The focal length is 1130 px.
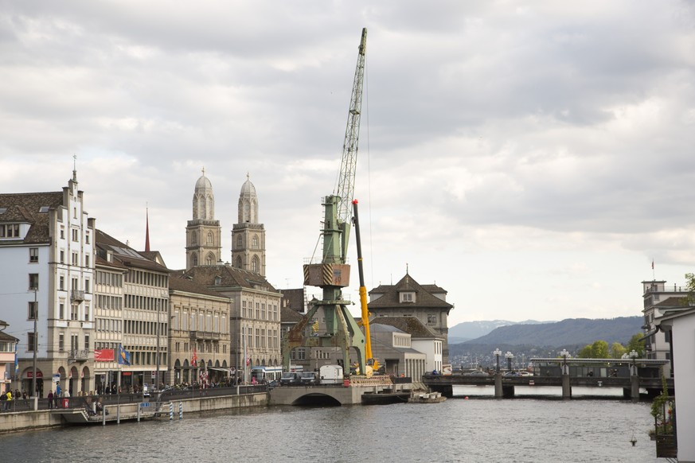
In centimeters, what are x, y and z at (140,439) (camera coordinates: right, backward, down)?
(-1422, -7781, 1431)

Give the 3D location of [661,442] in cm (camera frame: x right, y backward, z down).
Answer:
(1413, -5088, 950)

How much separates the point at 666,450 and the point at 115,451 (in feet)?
113

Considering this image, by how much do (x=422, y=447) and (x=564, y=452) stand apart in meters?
9.99

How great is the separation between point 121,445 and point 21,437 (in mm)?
7622

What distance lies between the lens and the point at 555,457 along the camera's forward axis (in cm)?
6781

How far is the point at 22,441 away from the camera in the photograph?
7300cm

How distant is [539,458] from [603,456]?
3.81 m

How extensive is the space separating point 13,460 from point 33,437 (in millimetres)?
13838

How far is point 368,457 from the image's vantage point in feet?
229

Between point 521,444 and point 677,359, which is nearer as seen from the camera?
point 677,359

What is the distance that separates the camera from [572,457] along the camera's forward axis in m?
67.4

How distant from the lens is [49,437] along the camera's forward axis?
75.8 m

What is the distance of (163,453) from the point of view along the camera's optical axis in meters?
69.5

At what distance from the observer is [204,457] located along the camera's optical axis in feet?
223

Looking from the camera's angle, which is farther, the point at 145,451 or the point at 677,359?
the point at 145,451

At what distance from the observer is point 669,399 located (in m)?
55.0

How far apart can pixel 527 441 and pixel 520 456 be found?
33.2 feet

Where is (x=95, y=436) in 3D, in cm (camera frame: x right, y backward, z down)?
(-1751, -7881, 1427)

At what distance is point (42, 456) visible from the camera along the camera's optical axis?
2554 inches
